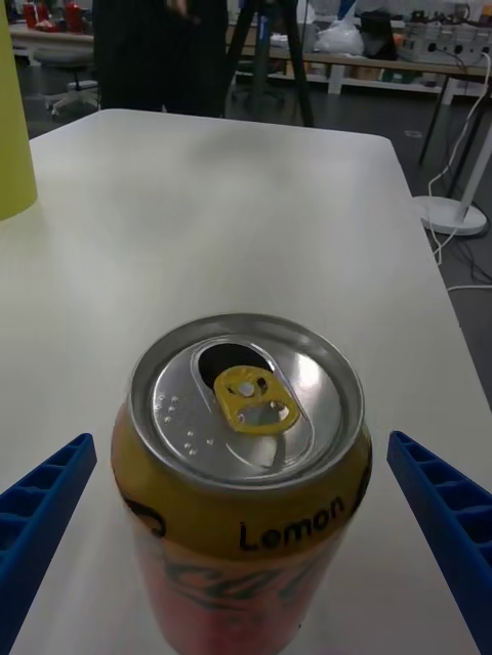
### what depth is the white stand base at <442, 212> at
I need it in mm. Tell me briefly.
2337 mm, roughly.

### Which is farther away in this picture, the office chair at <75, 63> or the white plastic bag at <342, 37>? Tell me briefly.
The office chair is more distant.

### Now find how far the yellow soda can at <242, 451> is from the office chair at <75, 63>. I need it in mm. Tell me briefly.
4468 mm or so.

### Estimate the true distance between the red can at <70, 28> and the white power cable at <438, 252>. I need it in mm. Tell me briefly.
Just about 2350 mm.

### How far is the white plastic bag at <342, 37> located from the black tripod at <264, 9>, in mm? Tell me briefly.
1292 mm

